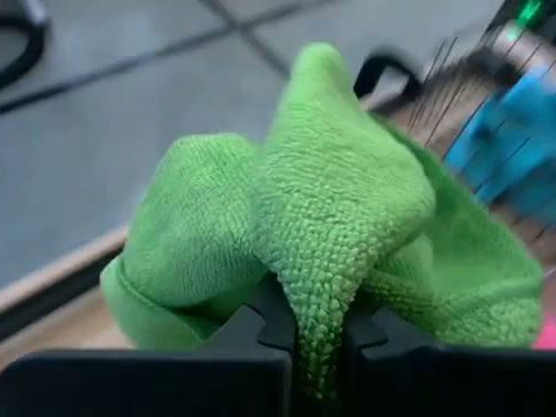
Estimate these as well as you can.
* **lens-to-pixel (343, 348) distance:** 0.07 metres.
* **camera depth of pixel (79, 235):** 1.29 metres.
* **pixel (81, 190) distance from pixel (461, 140):** 1.33 metres.
* **pixel (218, 38) depth estimate:** 1.98 metres.
* **closest to lens, pixel (81, 190) or pixel (527, 163):** Pixel (527, 163).
* **proximity winner pixel (461, 140) vs pixel (44, 253):** Pixel (461, 140).
